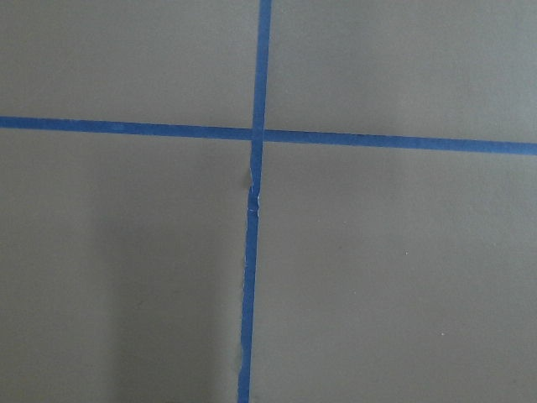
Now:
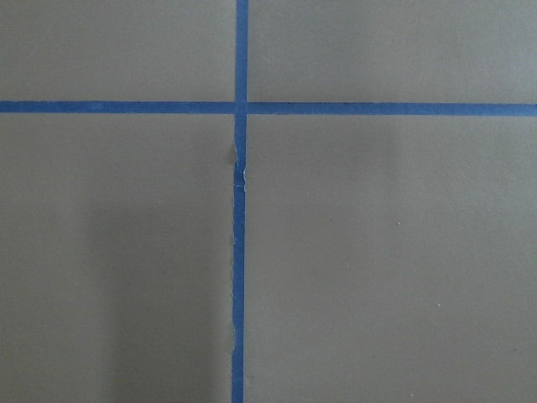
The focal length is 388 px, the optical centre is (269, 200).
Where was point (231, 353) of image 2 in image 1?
[237, 373]
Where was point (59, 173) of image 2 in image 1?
[78, 190]
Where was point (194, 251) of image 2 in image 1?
[206, 272]
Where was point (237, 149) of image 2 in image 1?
[252, 175]
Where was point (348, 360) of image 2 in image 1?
[351, 385]
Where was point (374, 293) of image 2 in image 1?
[380, 320]
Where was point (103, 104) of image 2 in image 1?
[125, 125]
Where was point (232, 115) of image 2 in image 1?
[249, 141]
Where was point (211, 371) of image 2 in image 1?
[217, 390]
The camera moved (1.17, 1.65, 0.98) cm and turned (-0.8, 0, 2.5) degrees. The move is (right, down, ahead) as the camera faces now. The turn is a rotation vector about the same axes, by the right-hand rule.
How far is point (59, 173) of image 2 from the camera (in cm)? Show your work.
In image 1: (78, 190)
Lens distortion: small
Without the rotation = (78, 190) rotated by (0.8, 0, -2.5) degrees = (78, 193)
Parallax in y = 193 - 173 = 20 px
Pixels from centre = 193 - 200 = -7 px
Depth = (focal length · move down - pixels from centre · move ahead) / parallax = (388 · 1.65 - (-7) · 0.98) / 20 = (640.2 - (-6.86)) / 20 = 647.06 / 20 = 32.4 cm
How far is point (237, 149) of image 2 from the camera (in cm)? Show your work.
In image 1: (252, 175)
Lens distortion: small
Without the rotation = (252, 175) rotated by (0.8, 0, -2.5) degrees = (251, 170)
Parallax in y = 170 - 149 = 21 px
Pixels from centre = 170 - 200 = -30 px
Depth = (focal length · move down - pixels from centre · move ahead) / parallax = (388 · 1.65 - (-30) · 0.98) / 21 = (640.2 - (-29.4)) / 21 = 669.6 / 21 = 31.9 cm
